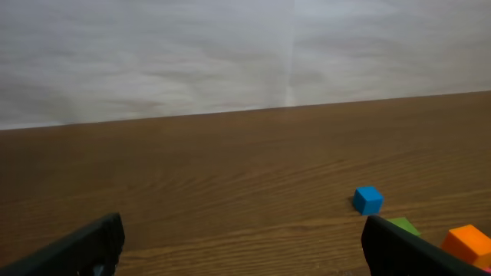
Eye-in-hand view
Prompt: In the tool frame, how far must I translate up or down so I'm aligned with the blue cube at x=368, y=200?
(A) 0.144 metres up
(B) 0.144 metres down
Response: B

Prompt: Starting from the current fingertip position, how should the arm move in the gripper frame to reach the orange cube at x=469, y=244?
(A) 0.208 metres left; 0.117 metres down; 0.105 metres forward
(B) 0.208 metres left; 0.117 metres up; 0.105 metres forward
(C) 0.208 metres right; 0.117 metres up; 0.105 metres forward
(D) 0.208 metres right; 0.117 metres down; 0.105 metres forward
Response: D

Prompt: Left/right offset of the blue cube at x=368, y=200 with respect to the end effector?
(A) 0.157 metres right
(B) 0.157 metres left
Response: A

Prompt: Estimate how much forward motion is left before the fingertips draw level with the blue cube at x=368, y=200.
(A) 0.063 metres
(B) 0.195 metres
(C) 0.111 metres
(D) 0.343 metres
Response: B

